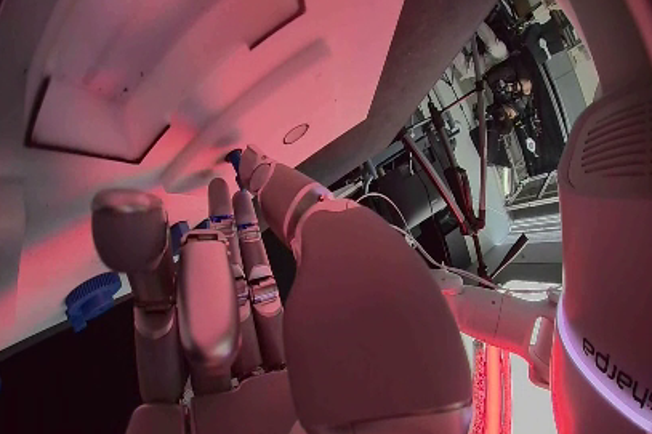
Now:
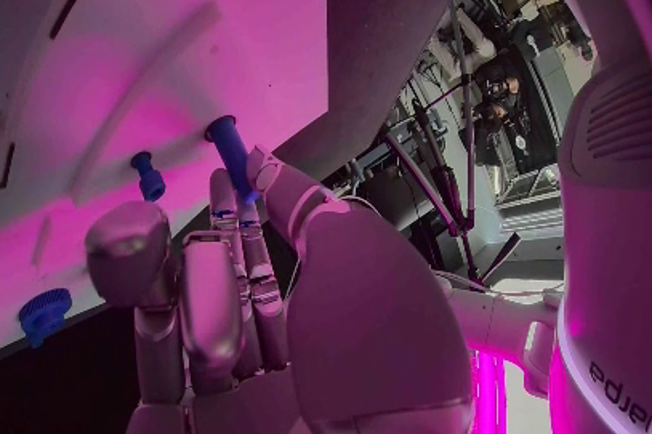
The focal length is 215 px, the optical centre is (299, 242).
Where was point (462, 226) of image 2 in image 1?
[473, 225]
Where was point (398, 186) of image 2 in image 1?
[411, 184]
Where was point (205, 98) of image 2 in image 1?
[294, 108]
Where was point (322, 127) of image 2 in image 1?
[356, 131]
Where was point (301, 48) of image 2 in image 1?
[364, 73]
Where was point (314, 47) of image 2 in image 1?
[373, 72]
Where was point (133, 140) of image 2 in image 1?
[234, 137]
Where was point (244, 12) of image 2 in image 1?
[339, 47]
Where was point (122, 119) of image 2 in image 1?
[234, 118]
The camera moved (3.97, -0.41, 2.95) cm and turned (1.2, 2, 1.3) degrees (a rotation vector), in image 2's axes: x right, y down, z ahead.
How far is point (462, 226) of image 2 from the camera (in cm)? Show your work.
In image 1: (473, 225)
Lens distortion: too large to triangulate
Estimated depth ~ 54.8 cm
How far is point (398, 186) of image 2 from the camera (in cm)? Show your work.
In image 1: (411, 184)
Lens distortion: too large to triangulate
Estimated depth ~ 138.9 cm
